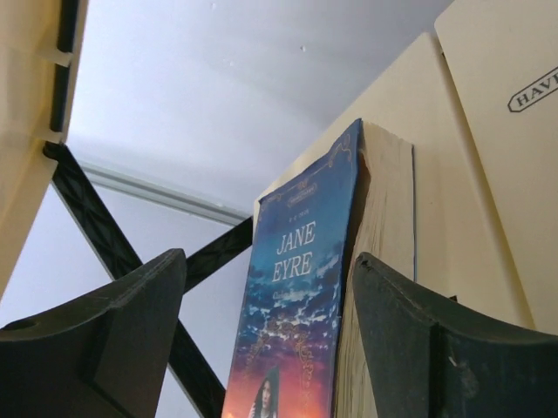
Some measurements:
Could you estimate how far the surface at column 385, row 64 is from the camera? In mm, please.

about 417 mm

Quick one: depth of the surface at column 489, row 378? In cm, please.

about 5.4 cm

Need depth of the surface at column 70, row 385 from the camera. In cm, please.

about 6.4 cm

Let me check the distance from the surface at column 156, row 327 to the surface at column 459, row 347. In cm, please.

about 8.3 cm

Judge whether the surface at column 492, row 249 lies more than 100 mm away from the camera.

yep

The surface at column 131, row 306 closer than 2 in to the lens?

nope

